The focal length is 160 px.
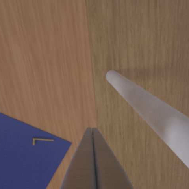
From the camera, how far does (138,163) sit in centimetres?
147.5

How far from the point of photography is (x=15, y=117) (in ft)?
0.890

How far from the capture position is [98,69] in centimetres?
119.3

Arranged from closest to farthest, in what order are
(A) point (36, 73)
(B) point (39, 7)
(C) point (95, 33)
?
(B) point (39, 7)
(A) point (36, 73)
(C) point (95, 33)

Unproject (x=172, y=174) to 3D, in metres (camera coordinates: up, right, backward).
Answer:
(-0.742, 0.726, -1.552)

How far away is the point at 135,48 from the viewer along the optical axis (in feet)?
3.882

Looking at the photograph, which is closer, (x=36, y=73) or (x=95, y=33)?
(x=36, y=73)

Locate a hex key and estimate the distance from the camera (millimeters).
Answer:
[41,139], 284 millimeters

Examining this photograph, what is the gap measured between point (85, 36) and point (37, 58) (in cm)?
8.1

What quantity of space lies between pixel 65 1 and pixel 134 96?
1.600ft

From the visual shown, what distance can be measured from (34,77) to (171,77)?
122.9 cm

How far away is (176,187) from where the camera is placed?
1.604 m

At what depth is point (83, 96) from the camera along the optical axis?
274 millimetres

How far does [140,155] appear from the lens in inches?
57.16

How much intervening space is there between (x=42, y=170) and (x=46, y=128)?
0.086 m

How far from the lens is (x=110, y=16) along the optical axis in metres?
1.103

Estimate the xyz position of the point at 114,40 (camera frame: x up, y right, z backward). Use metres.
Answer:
(0.378, 0.135, -1.149)
